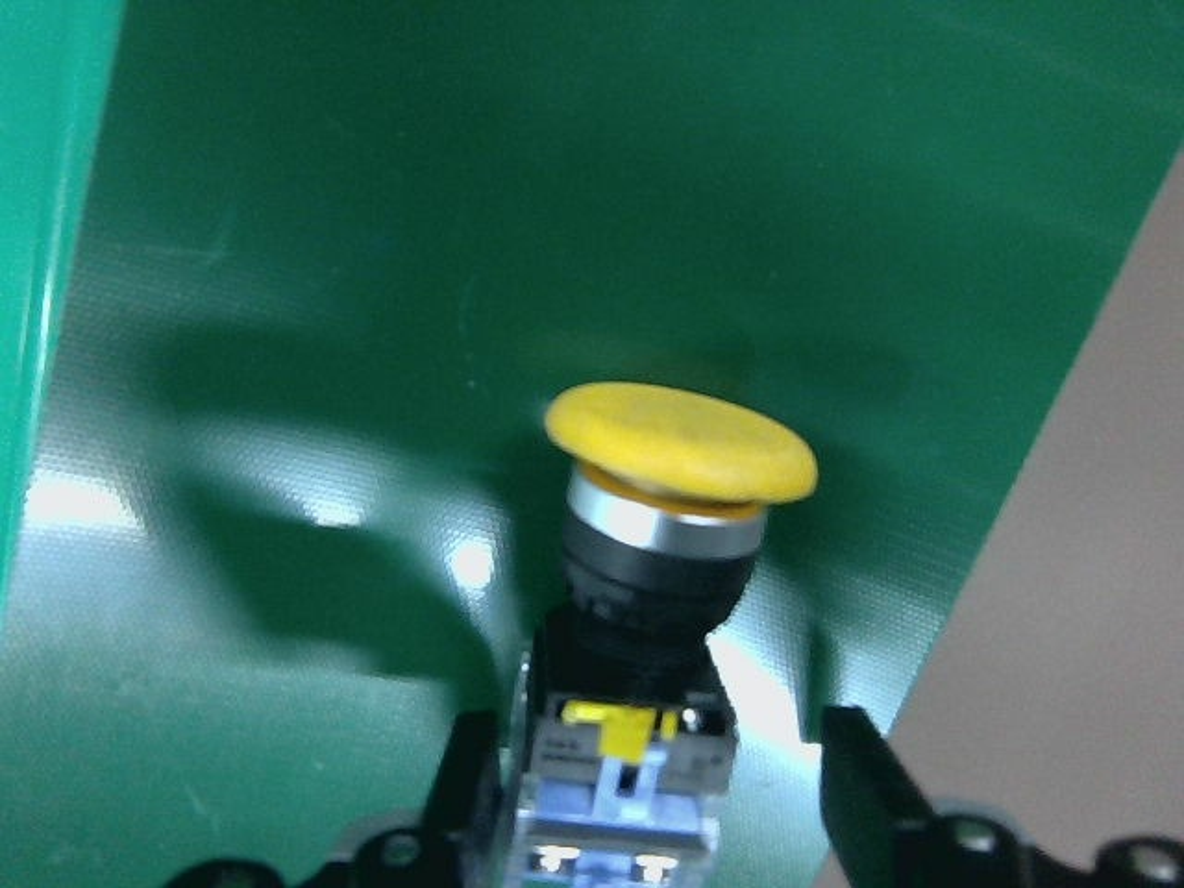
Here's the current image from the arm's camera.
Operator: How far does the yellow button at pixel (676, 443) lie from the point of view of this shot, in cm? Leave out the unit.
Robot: 11.4
